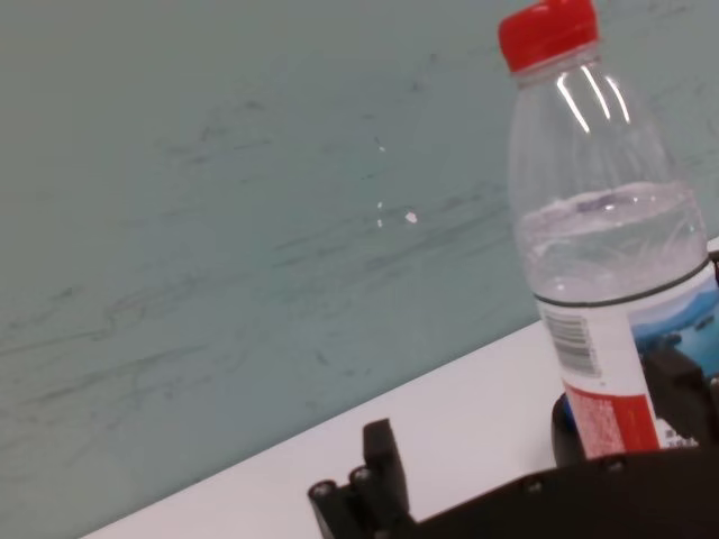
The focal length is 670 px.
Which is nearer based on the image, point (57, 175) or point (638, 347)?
point (638, 347)

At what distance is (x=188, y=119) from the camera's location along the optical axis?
46.4 cm

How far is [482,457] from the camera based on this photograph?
0.40 meters

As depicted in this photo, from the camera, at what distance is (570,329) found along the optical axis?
0.800 feet

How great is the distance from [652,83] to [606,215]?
418 millimetres

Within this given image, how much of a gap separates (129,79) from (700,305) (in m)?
0.38

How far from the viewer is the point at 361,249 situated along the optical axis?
0.52 meters

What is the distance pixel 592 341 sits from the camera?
0.785 ft

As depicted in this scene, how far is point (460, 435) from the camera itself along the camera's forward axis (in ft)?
1.44

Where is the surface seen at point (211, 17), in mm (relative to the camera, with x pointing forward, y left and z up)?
(460, 105, 179)

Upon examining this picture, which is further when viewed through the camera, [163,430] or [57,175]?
[163,430]

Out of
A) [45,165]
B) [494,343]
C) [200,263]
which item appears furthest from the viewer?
[494,343]

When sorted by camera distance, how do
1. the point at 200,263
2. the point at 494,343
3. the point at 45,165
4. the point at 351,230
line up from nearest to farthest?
1. the point at 45,165
2. the point at 200,263
3. the point at 351,230
4. the point at 494,343

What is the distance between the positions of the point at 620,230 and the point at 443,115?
0.32 meters

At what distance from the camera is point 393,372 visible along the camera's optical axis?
540 millimetres

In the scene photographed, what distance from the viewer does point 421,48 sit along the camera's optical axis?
51.2 centimetres

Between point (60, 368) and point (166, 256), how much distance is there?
0.10 metres

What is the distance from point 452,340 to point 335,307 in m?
0.11

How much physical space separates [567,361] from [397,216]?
287 millimetres

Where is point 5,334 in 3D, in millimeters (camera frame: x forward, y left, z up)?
(444, 236, -34)

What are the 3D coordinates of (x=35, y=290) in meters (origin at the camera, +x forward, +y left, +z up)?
(0.447, 0.218, -0.005)

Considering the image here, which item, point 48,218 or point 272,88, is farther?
point 272,88

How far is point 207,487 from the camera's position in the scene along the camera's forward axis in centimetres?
48.5
